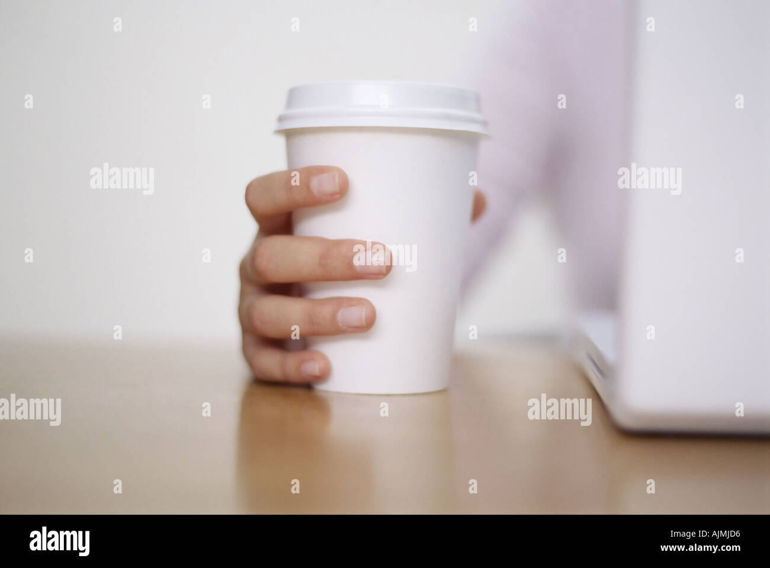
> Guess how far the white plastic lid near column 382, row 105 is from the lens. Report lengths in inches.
Roughly 17.4 in.
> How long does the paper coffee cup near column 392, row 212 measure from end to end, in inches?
Best guess, 5.0 in.
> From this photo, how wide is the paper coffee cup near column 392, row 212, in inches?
Somewhere near 2.8 in.
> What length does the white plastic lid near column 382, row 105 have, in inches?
It comes to about 3.0 in.
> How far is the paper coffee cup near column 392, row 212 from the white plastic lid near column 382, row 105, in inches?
1.7 in or so.
